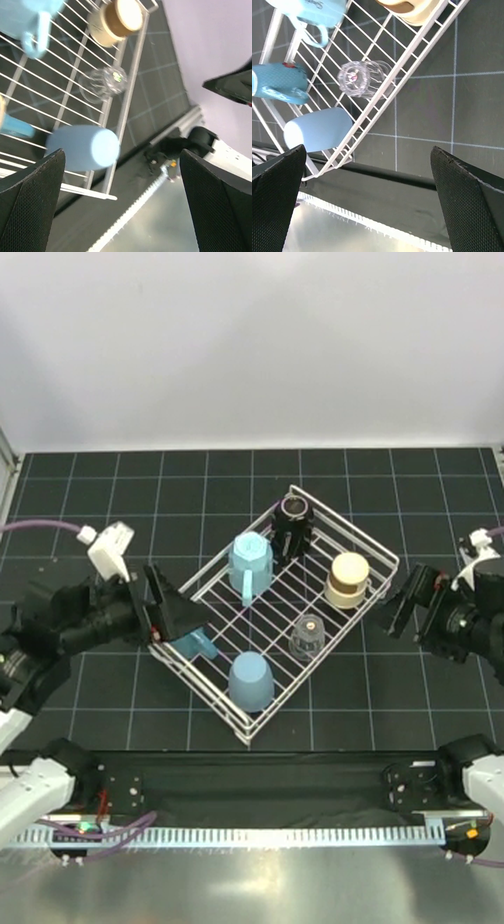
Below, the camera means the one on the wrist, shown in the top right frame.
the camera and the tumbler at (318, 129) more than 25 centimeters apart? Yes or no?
yes

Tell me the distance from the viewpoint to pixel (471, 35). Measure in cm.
29.9

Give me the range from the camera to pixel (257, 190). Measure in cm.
8.5

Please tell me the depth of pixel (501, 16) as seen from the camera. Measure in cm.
27.6

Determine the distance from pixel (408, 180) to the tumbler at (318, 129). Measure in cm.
20.0

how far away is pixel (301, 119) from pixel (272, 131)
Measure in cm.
38.3

